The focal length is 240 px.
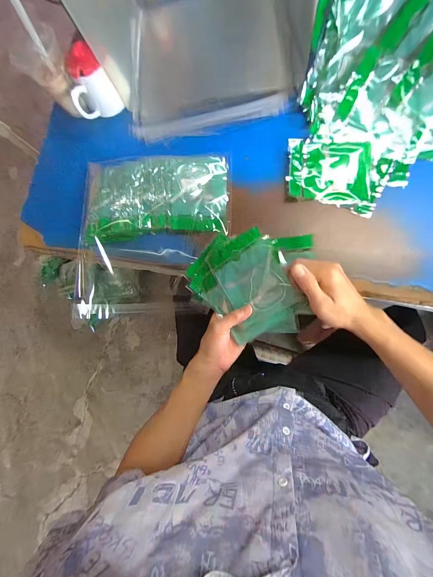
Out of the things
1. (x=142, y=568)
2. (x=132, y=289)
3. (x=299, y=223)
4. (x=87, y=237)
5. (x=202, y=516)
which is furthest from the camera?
(x=132, y=289)

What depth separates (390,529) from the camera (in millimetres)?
233

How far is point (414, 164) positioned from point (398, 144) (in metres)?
0.04

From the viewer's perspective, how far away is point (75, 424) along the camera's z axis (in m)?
1.24

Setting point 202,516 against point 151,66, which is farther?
point 151,66

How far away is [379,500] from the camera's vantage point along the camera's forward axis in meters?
0.27

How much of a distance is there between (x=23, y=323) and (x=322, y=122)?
5.166ft

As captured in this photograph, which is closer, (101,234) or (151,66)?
(101,234)

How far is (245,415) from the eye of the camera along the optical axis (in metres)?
0.41

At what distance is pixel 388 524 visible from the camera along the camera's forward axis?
240 millimetres

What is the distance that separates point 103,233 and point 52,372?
1.17 metres

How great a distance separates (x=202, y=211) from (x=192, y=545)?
0.43 meters

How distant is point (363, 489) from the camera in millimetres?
277

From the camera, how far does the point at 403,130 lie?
39.2 centimetres

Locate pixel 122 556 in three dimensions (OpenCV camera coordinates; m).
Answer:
(-0.077, 0.220, 0.196)

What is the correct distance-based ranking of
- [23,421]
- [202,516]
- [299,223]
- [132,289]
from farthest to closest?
[23,421]
[132,289]
[299,223]
[202,516]

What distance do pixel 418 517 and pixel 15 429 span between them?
1.75 meters

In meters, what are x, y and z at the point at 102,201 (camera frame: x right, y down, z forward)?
(-0.218, -0.166, 0.458)

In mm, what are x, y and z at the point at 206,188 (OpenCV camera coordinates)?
(-19, -186, 445)

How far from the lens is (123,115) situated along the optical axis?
0.50 meters

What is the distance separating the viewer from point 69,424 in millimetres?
1275

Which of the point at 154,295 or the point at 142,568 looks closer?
the point at 142,568
